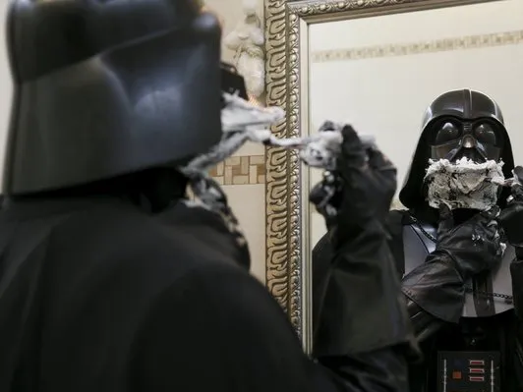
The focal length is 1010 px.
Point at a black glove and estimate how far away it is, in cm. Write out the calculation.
Pixel: (360, 259)
Endpoints: (356, 134), (358, 352)
Span in the image = √((358 − 356)² + (352 − 134)²) = 218 px
Real span ≈ 32.0 cm
Distance from the camera = focal length × real span / span in the image = 1010 × 32.0 / 218 = 148.3 cm
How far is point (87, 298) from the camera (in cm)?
138.1
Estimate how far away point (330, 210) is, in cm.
150.6
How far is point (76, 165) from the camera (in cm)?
141.1
